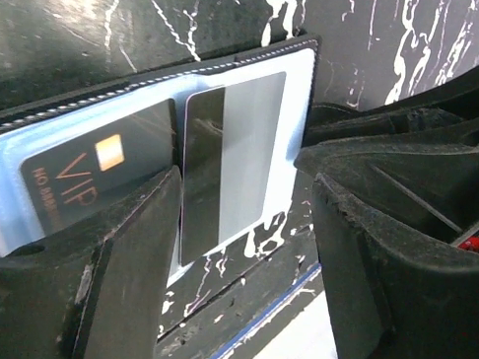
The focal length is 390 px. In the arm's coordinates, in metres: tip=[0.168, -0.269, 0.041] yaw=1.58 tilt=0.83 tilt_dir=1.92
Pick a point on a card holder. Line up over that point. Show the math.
Card holder: pixel (41, 129)
Where the gripper would land: (214, 159)
Error right in the image: about -0.056 m
Error up in the image: about 0.042 m
Image right, in the arm's axes = (cos(yaw), sin(yaw)) = (cos(1.58), sin(1.58)) = (-0.009, 1.000)
Image up, in the arm's axes = (-sin(yaw), cos(yaw)) = (-1.000, -0.009)
Move = error right * image right + error up * image up = -0.056 * (-0.009, 1.000) + 0.042 * (-1.000, -0.009) = (-0.041, -0.056) m
Target = tip + move = (0.168, -0.269) + (-0.041, -0.056) = (0.127, -0.325) m
Length of the move = sqrt((-0.041)^2 + (-0.056)^2) = 0.069 m
Lined up before the move (within 0.02 m)? 0.069 >= 0.02, so no
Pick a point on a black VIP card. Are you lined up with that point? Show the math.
Black VIP card: pixel (85, 174)
Where the gripper would land: (214, 159)
Error right in the image: about -0.049 m
Error up in the image: about 0.022 m (measured in the arm's xy plane; from this camera angle, the point appears below the landing spot)
Image right, in the arm's axes = (cos(yaw), sin(yaw)) = (cos(1.58), sin(1.58)) = (-0.009, 1.000)
Image up, in the arm's axes = (-sin(yaw), cos(yaw)) = (-1.000, -0.009)
Move = error right * image right + error up * image up = -0.049 * (-0.009, 1.000) + 0.022 * (-1.000, -0.009) = (-0.022, -0.049) m
Target = tip + move = (0.168, -0.269) + (-0.022, -0.049) = (0.146, -0.318) m
Length of the move = sqrt((-0.022)^2 + (-0.049)^2) = 0.054 m
Lined up (within 0.02 m)? 0.054 >= 0.02, so no
